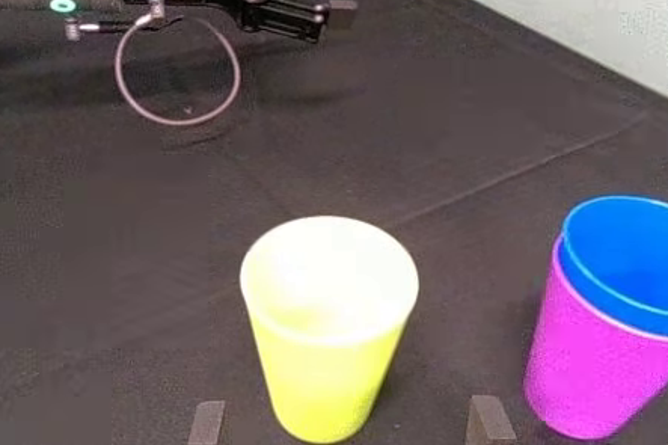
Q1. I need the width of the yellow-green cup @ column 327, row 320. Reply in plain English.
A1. The breadth of the yellow-green cup @ column 327, row 320 is about 5.8 centimetres.

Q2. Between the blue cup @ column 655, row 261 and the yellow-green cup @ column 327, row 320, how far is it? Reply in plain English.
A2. Measured in 3D, the distance from the yellow-green cup @ column 327, row 320 to the blue cup @ column 655, row 261 is 13.8 centimetres.

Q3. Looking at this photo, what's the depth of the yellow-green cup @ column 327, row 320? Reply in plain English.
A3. Relative to the camera, the yellow-green cup @ column 327, row 320 sits at a depth of 25.6 centimetres.

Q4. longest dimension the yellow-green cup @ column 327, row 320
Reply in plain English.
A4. Tip to tip, the yellow-green cup @ column 327, row 320 measures about 8.8 centimetres.

